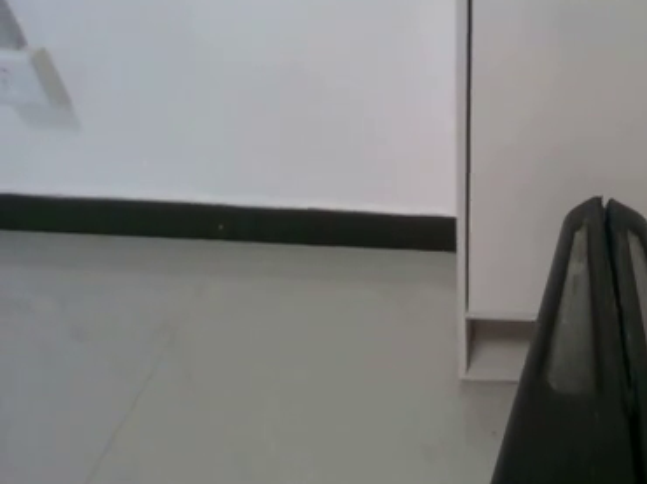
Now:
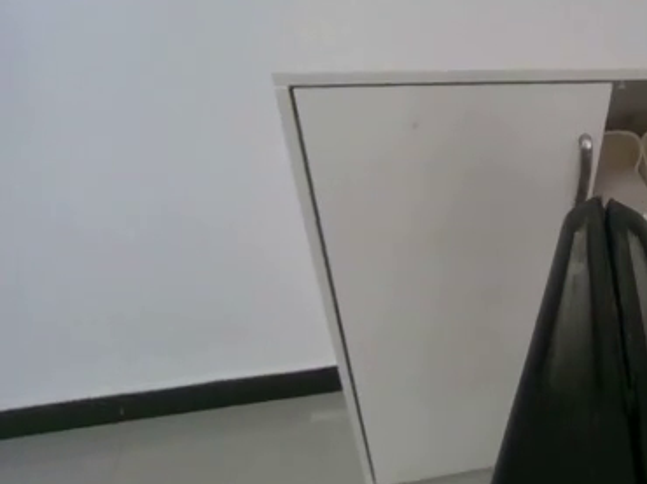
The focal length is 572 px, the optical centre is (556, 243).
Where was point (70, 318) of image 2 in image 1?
[188, 97]
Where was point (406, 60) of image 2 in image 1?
out of view
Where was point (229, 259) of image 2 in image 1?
[353, 44]
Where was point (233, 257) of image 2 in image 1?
[357, 43]
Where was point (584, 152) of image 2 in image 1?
out of view
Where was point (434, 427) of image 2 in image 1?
[560, 231]
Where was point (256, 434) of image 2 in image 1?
[350, 274]
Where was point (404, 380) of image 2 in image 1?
[540, 133]
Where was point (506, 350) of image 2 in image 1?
out of view
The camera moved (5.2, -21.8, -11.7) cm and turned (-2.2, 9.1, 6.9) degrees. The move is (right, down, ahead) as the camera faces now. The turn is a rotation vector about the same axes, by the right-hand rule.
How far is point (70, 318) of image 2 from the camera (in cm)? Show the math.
In image 1: (188, 97)
Lens distortion: small
Without the rotation = (188, 97) rotated by (2.2, -9.1, -6.9) degrees = (19, 110)
Parallax in y = 110 - 318 = -208 px
Pixels from centre = 110 - 243 = -133 px
Depth = (focal length · move down - pixels from centre · move ahead) / parallax = (572 · (-21.8) - (-133) · (-11.7)) / (-208) = (-12469.6 - 1556.1) / (-208) = -14025.7 / (-208) = 67.4 cm
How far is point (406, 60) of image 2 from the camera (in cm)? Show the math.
In image 1: out of view, so can't triangulate
Estimated depth ≈ 34.3 cm
